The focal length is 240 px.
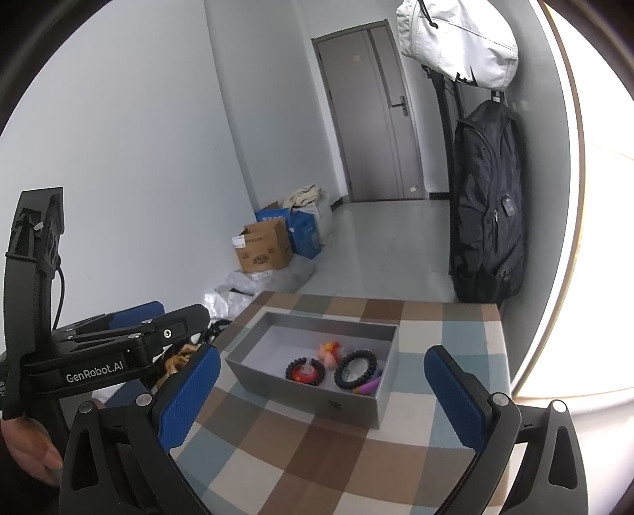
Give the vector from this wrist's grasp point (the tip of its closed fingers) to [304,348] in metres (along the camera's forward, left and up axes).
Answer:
(0.209, 0.028, -0.068)

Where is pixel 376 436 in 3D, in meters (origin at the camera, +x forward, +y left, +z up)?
(0.202, -0.053, -0.161)

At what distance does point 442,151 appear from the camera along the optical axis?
1.946 metres

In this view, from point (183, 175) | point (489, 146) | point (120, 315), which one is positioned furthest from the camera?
point (183, 175)

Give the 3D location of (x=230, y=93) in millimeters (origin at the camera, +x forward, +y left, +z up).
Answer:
(1130, 585, 1137)

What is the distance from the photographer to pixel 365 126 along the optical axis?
2.126 meters

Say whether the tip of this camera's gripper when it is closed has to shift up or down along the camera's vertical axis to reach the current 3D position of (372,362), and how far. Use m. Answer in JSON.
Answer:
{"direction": "down", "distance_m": 0.056}

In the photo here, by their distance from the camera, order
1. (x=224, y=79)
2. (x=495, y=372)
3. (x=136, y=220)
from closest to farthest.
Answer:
1. (x=495, y=372)
2. (x=136, y=220)
3. (x=224, y=79)

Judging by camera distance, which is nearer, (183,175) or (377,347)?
(377,347)

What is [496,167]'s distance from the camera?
31.9 centimetres

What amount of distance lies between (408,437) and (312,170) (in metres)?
2.195

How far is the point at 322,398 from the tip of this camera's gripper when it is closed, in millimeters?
114

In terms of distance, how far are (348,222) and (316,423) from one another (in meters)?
1.960

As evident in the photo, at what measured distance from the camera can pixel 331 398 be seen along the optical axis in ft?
0.670

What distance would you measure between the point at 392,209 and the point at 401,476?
7.428 feet

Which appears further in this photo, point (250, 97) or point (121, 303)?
point (250, 97)

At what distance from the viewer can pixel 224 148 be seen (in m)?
1.169

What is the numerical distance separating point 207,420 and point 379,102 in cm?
261.7

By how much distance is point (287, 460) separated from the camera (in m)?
0.194

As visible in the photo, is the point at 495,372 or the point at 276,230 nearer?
the point at 495,372

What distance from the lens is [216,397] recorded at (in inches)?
11.05

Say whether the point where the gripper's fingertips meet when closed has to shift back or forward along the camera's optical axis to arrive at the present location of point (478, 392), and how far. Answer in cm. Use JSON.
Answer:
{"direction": "back", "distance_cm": 6.4}

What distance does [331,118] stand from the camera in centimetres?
217.5

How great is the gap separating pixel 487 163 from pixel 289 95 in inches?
77.46

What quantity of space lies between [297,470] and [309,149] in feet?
7.427

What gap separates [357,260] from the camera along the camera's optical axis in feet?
4.772

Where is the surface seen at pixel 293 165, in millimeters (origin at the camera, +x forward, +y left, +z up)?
(1814, 240, 881)
